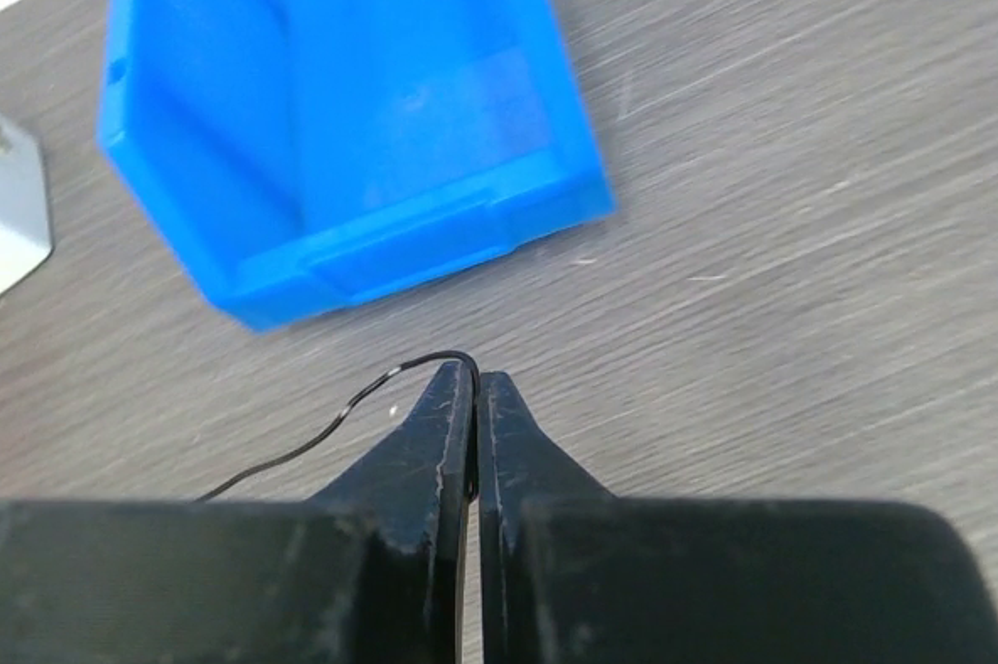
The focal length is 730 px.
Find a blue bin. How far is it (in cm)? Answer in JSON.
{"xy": [348, 140], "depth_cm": 35.3}
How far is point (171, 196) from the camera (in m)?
0.248
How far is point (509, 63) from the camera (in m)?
0.339
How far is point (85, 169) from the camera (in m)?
0.415
